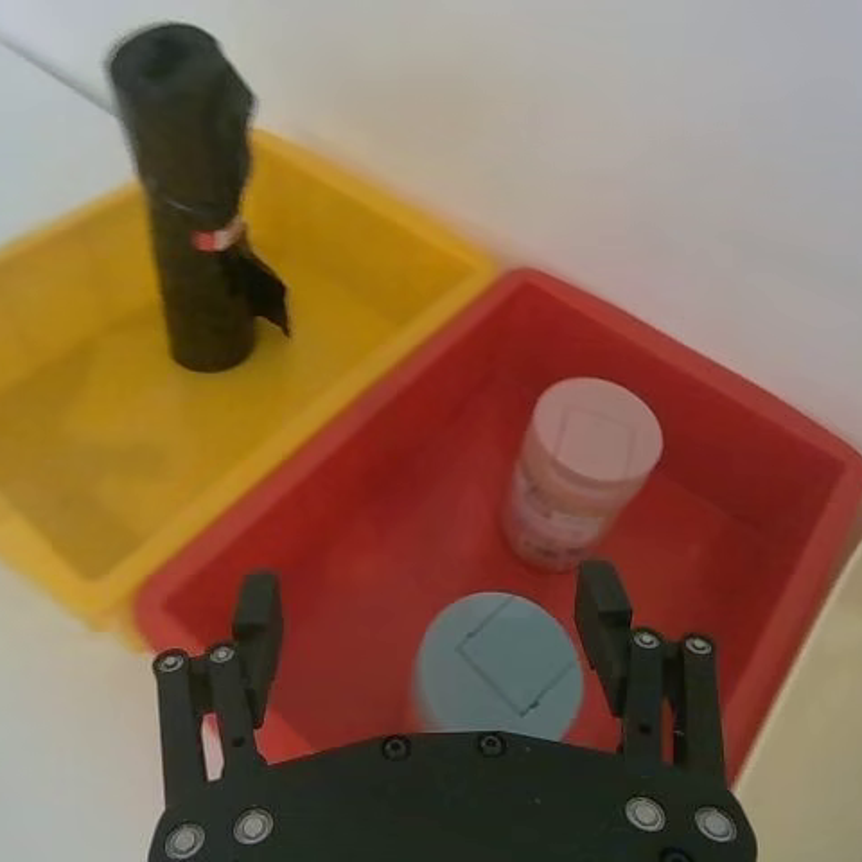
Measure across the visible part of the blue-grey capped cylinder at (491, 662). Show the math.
Physical size ≈ 4.8 cm
Endpoints: (417, 657), (580, 670)
Size in the image = √((580 − 417)² + (670 − 657)²) = 164 px
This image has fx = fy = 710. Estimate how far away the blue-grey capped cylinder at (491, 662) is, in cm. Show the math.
Depth = focal length × physical size / size in the image = 710 × 4.8 / 164 = 20.8 cm
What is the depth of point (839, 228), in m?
0.248
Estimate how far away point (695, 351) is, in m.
0.316
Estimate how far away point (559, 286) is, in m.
0.334
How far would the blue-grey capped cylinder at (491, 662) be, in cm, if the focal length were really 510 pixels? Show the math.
Depth = focal length × physical size / size in the image = 510 × 4.8 / 164 = 14.9 cm
